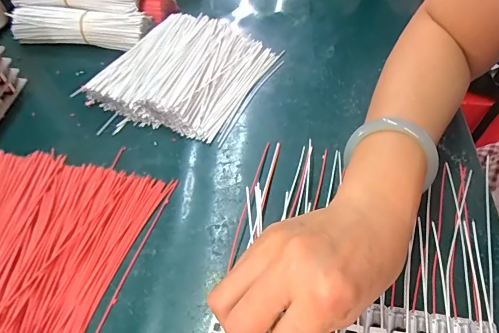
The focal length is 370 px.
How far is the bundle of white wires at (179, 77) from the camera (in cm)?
38.2
